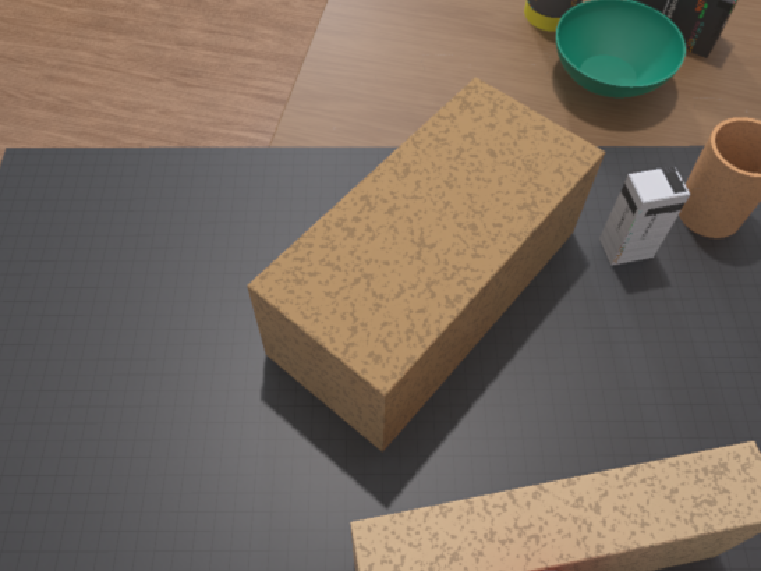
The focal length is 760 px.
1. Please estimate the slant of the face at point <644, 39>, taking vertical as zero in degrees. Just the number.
39
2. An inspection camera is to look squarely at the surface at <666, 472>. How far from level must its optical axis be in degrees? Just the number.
90
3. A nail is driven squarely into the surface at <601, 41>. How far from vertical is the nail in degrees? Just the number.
43
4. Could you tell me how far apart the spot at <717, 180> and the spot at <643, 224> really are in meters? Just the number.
0.063
